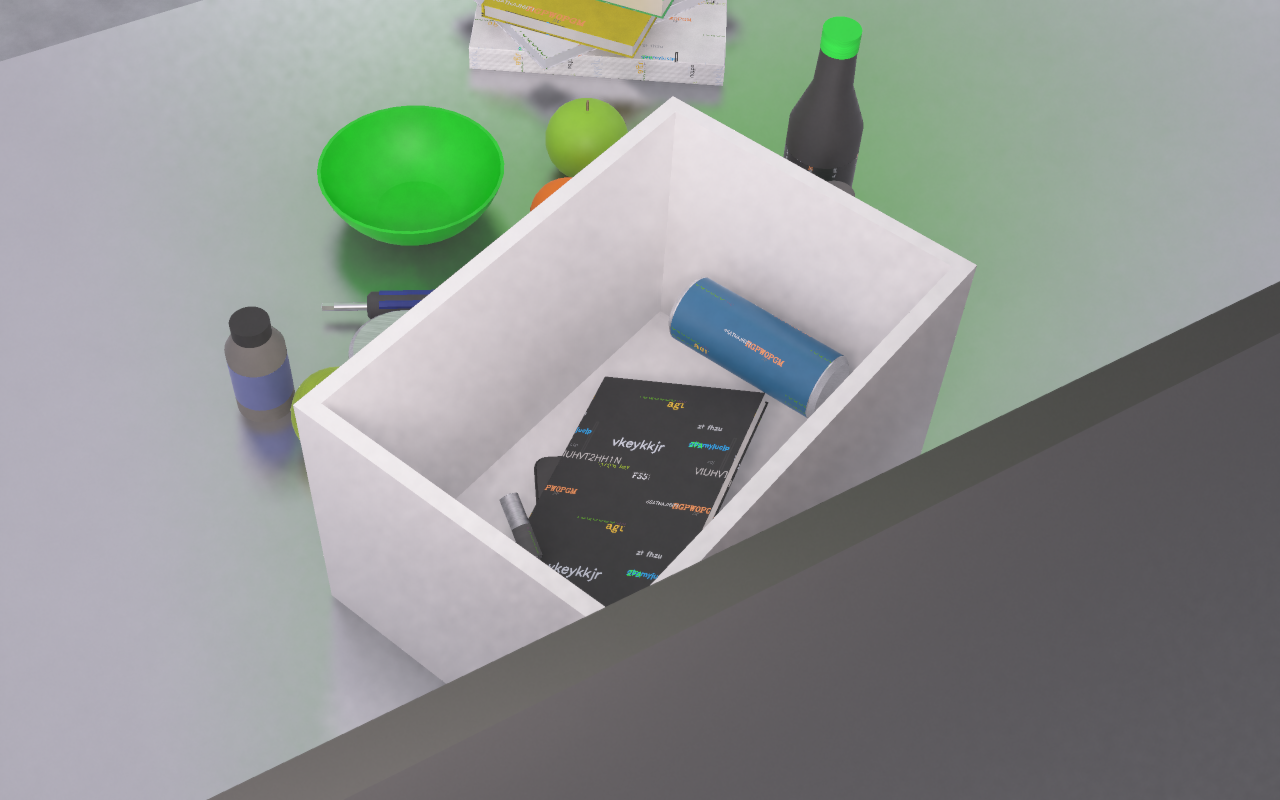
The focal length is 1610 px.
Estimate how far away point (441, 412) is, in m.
1.119
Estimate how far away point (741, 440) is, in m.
1.168
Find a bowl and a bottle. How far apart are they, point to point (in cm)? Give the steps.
Bowl: at (411, 174), depth ~ 142.2 cm
Bottle: at (258, 366), depth ~ 120.0 cm
Difference across the image ~ 19.3 cm
Depth difference = 142.2 - 120.0 = 22.2 cm
Straight-line distance = sqrt(difference across the image**2 + depth difference**2) = sqrt(19.3**2 + 22.2**2) = 29.4 cm
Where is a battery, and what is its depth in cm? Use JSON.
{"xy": [520, 524], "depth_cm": 114.6}
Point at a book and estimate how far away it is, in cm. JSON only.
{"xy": [641, 481], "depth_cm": 117.2}
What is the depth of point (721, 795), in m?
0.656
